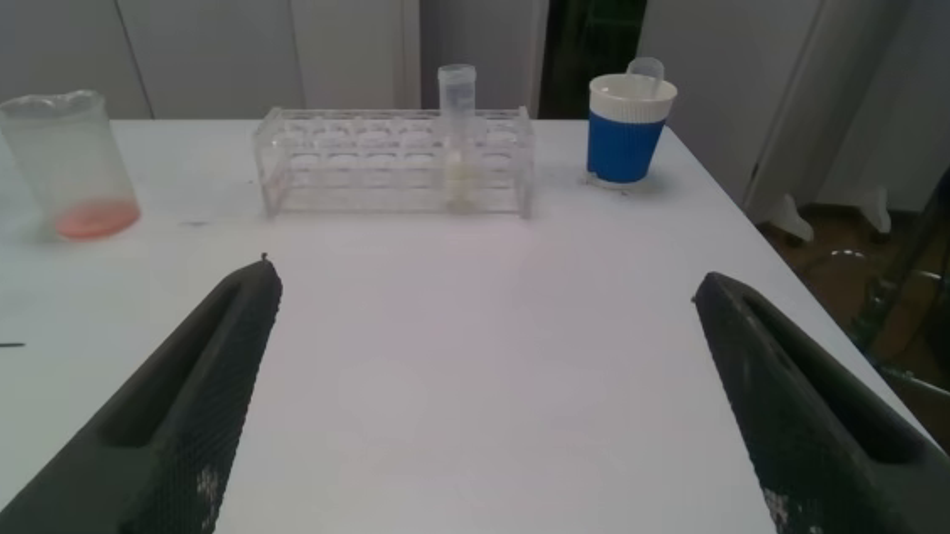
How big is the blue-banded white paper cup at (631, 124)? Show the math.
True size ≈ 10.0 cm
Endpoints: (628, 183), (634, 72)
Apparent size = sqrt((634 - 628)^2 + (183 - 72)^2) = 111 px
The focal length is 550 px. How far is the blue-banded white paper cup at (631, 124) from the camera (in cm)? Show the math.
Distance = focal length * true size / apparent size = 550 * 10.0 / 111 = 49.5 cm
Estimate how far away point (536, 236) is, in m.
0.467
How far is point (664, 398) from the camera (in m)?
0.327
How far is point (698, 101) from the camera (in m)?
1.499
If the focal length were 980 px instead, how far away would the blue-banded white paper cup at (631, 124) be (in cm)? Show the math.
Distance = focal length * true size / apparent size = 980 * 10.0 / 111 = 88.3 cm
